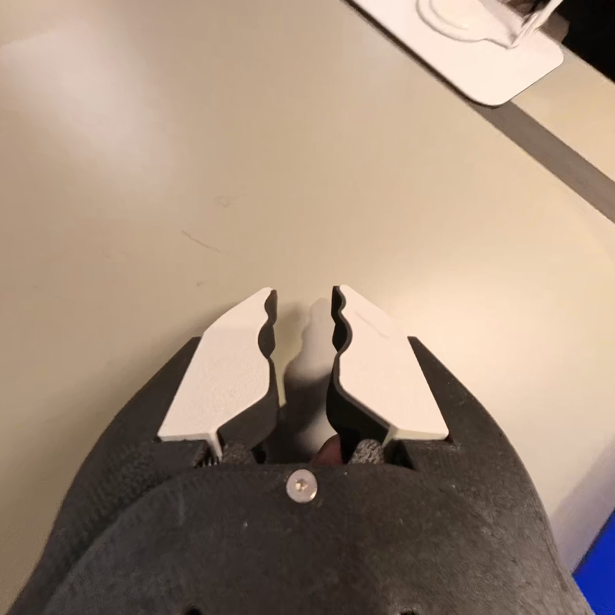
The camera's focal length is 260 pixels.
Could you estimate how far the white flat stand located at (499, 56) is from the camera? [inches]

About 10.7 inches from the camera.

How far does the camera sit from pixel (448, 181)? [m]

That's 0.214 metres.

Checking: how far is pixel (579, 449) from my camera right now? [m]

Estimated at 0.158 metres.

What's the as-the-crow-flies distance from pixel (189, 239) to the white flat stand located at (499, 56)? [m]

0.370 metres or so.

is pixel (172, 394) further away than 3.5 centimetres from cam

yes

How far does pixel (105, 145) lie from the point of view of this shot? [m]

Roughly 0.183 metres.

